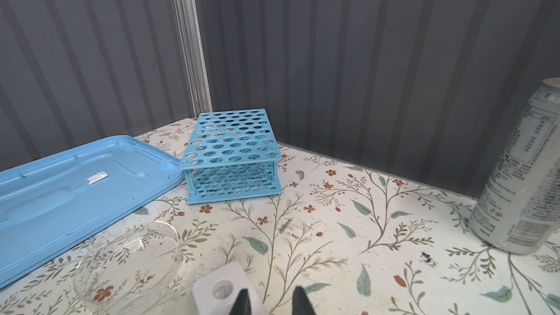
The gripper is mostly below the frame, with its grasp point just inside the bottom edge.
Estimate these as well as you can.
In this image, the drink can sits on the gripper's right.
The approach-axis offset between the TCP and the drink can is eleven centimetres.
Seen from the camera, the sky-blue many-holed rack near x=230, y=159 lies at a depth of twenty-nine centimetres.
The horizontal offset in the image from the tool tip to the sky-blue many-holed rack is five centimetres left.
